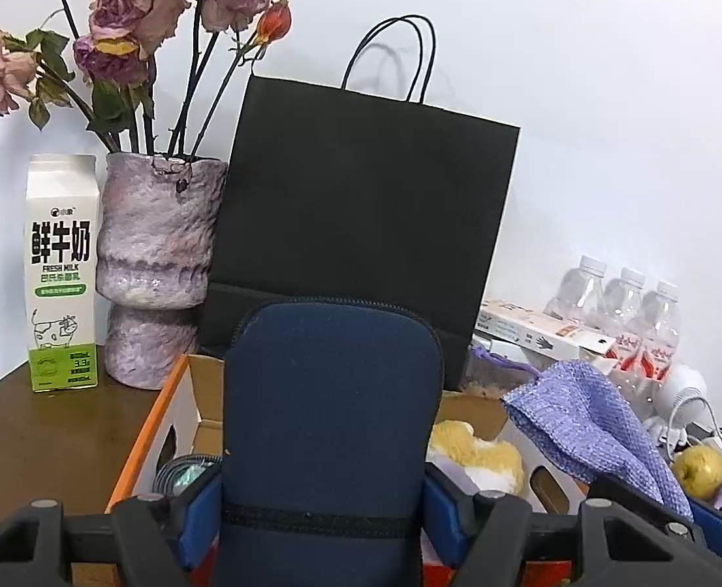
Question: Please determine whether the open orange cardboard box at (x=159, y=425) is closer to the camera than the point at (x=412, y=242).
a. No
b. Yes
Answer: b

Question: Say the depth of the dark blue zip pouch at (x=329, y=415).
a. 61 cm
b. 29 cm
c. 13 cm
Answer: c

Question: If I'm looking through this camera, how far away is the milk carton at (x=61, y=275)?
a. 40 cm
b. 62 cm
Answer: a

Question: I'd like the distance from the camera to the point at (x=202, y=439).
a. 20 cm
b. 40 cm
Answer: b

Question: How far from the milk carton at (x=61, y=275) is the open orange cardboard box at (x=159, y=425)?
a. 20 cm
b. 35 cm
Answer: a

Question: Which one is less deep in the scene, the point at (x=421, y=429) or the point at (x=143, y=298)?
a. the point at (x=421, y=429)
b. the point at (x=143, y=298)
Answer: a

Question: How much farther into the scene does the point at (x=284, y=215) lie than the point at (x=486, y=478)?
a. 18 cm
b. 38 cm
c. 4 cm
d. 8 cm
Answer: d

